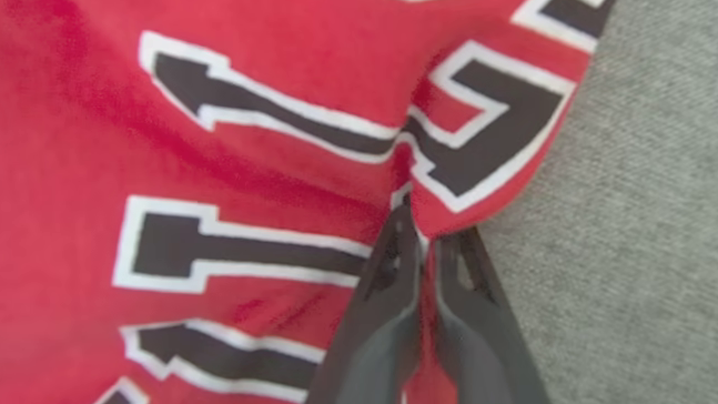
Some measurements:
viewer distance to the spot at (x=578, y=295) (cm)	9.6
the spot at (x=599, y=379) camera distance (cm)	9.6
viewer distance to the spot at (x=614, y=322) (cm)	9.5
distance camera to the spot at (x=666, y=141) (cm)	9.3
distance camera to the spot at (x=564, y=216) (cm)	9.6
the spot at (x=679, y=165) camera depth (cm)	9.3
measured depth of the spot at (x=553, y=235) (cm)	9.7
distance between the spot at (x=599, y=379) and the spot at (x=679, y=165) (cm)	4.3
